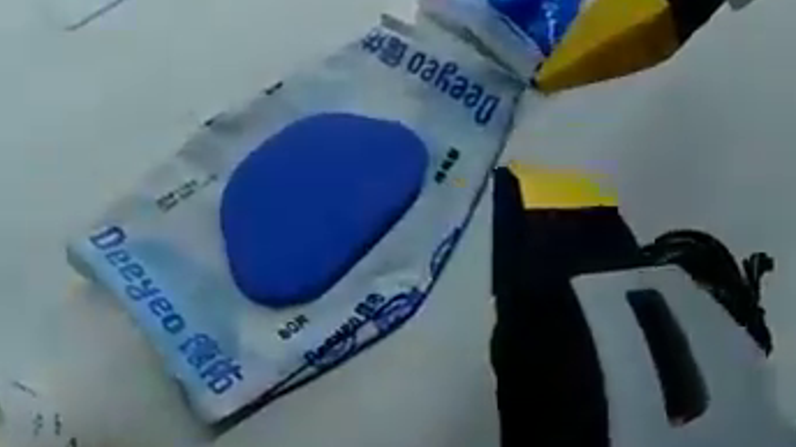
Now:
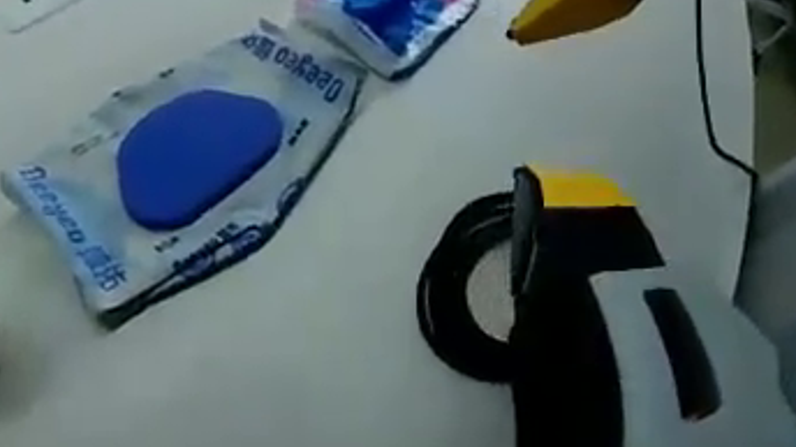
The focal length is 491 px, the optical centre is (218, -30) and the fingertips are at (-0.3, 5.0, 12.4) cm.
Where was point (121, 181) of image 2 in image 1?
[227, 243]
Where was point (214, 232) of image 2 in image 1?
[352, 308]
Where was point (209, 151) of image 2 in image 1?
[338, 195]
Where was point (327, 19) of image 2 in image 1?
[461, 13]
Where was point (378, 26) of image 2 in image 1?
[524, 23]
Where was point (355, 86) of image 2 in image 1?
[511, 104]
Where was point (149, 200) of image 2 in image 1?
[265, 267]
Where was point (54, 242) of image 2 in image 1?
[145, 333]
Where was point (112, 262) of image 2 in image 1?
[222, 355]
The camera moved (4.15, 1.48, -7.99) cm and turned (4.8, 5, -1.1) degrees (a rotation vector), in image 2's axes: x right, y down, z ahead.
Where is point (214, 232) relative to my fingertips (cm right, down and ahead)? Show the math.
In image 1: (352, 308)
Lens distortion: too large to triangulate
Depth by eye ≈ 23.5 cm
Right of the camera ≈ -0.2 cm
Down from the camera ≈ 14.0 cm
From the fingertips = (right, down, depth) - fingertips = (-0.2, 14.0, 23.5) - (-0.3, 5.0, 12.4) = (0.1, 9.0, 11.1) cm
Between the fingers? no
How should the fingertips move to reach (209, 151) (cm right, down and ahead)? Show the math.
In image 1: (338, 195)
Lens distortion: too large to triangulate
Depth by eye ≈ 27.5 cm
Right of the camera ≈ -0.5 cm
Down from the camera ≈ 10.7 cm
From the fingertips = (right, down, depth) - fingertips = (-0.5, 10.7, 27.5) - (-0.3, 5.0, 12.4) = (-0.2, 5.7, 15.1) cm
Between the fingers? no
